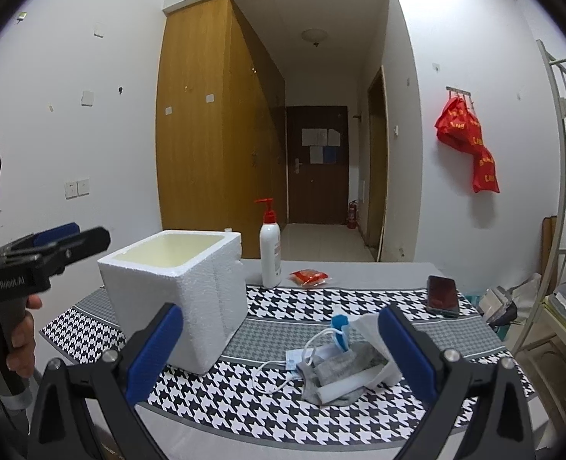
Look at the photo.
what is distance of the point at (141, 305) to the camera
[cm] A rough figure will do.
Approximately 26 centimeters.
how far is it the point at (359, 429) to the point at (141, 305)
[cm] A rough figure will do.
roughly 31 centimeters
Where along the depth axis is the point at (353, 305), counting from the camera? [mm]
About 446 millimeters.
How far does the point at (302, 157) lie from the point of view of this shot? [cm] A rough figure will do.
About 386 centimeters.
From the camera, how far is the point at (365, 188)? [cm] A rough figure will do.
Its depth is about 312 centimeters.
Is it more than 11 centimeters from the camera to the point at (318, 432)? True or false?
true
